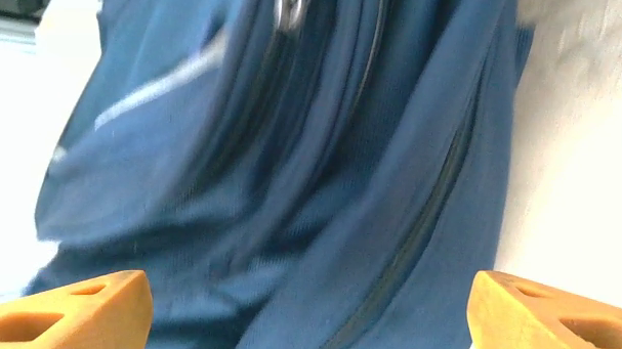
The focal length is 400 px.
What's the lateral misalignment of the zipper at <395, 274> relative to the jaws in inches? 1.2 inches right
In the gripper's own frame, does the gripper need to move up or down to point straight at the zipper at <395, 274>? down
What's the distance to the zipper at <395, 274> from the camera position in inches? 5.5 inches
